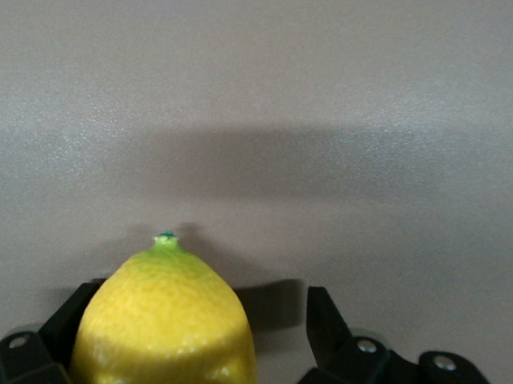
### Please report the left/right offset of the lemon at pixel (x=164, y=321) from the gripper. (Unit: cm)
left by 0.8 centimeters

